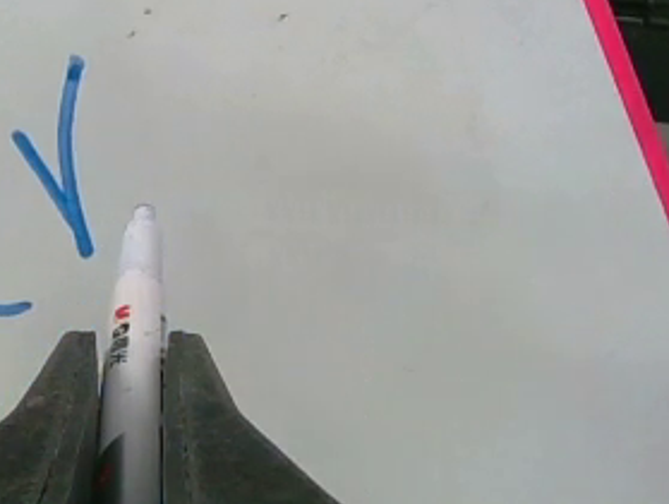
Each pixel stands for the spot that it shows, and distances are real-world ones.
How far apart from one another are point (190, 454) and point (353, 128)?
16.0 centimetres

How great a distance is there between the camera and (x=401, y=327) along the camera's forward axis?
0.852 feet

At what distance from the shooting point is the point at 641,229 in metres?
0.27

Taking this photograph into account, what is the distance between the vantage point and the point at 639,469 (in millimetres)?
280

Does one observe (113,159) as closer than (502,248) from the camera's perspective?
Yes

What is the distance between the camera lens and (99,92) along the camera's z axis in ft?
0.74

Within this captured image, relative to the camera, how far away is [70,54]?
0.727 feet

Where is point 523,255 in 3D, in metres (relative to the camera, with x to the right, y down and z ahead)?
(0.049, 0.001, 0.259)

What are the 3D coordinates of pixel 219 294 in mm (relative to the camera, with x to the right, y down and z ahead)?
(-31, 11, 249)

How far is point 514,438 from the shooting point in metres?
0.27

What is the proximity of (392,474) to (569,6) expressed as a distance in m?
0.13

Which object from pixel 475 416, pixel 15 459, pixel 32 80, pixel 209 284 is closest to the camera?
pixel 15 459

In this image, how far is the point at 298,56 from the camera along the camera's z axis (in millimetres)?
233

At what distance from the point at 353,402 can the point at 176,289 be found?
0.06m

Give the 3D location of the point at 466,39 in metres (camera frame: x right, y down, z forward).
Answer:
(0.032, -0.053, 0.242)

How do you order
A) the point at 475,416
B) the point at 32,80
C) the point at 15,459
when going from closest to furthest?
the point at 15,459, the point at 32,80, the point at 475,416

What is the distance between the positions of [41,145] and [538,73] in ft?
0.42

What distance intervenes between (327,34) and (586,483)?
145 millimetres

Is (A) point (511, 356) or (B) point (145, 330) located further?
(A) point (511, 356)

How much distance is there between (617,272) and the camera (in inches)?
10.49

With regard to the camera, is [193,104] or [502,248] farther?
[502,248]

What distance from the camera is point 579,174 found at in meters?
0.26

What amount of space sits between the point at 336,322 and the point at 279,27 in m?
0.08
